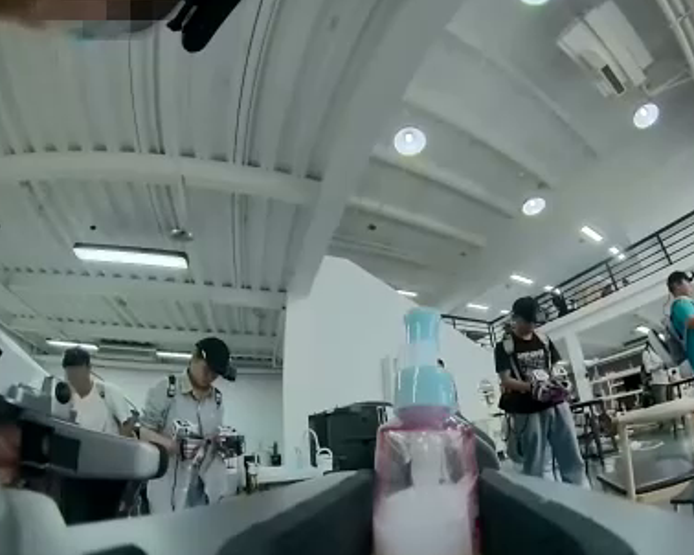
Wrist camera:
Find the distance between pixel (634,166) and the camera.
355.9 cm
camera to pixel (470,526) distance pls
6.5 cm
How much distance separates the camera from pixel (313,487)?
7.3 cm
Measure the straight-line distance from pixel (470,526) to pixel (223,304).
383.8 cm
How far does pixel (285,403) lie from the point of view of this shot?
275.7 cm
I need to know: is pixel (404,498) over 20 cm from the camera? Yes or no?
No
